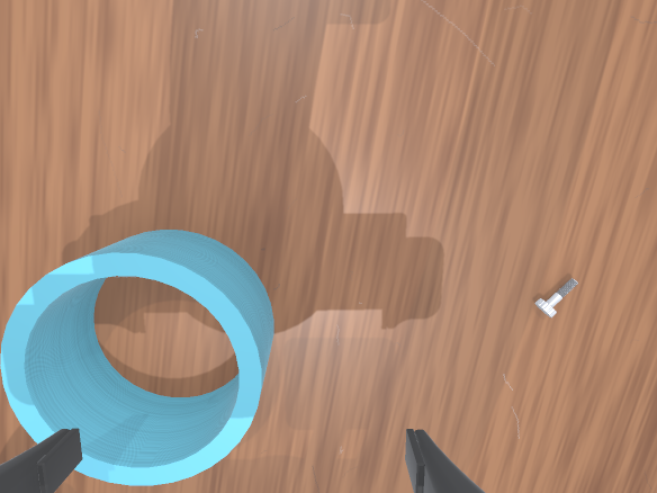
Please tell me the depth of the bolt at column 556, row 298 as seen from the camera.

7.7 in

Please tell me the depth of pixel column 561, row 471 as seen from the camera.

8.7 in

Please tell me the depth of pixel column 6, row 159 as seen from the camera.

7.1 in

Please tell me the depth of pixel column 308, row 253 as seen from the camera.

7.6 in

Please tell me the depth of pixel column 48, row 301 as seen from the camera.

5.7 in

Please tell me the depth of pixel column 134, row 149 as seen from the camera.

7.1 in

